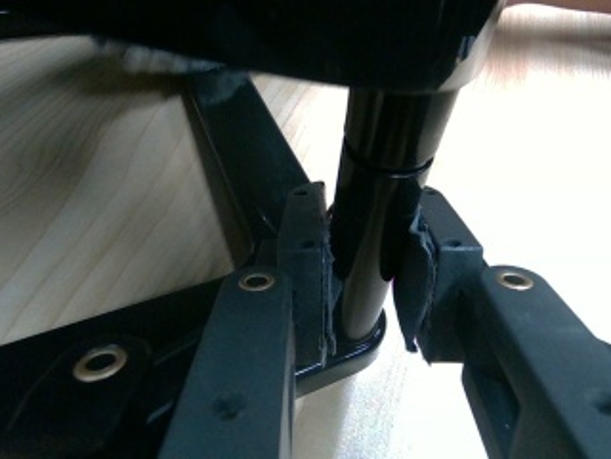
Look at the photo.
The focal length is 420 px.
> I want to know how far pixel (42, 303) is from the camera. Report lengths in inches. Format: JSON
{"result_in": 5.3}
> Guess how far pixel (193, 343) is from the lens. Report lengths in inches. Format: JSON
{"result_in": 2.7}
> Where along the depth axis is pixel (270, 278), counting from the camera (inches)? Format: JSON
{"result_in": 2.9}
